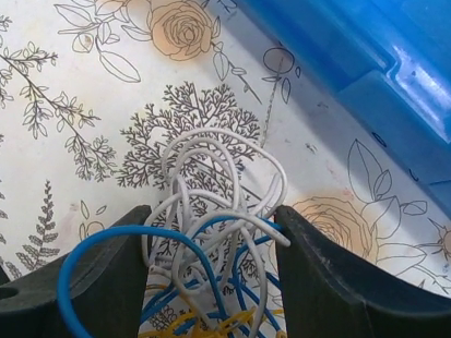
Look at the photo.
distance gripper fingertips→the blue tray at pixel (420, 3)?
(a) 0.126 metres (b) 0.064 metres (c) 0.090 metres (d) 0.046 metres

a

